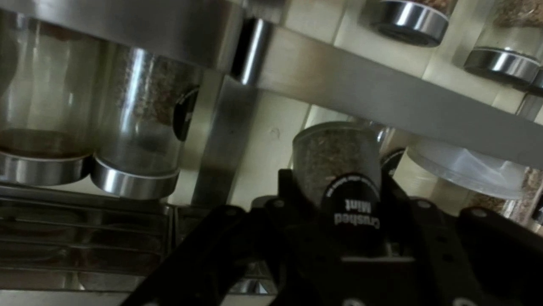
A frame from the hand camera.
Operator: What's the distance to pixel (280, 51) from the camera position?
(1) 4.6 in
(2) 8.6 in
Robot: 1
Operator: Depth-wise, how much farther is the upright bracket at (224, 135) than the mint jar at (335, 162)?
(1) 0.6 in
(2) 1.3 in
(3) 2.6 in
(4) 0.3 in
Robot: 3
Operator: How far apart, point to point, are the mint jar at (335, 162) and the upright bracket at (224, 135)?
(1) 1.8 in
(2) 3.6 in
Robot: 2
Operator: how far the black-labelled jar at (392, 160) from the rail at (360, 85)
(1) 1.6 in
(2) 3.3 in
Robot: 2
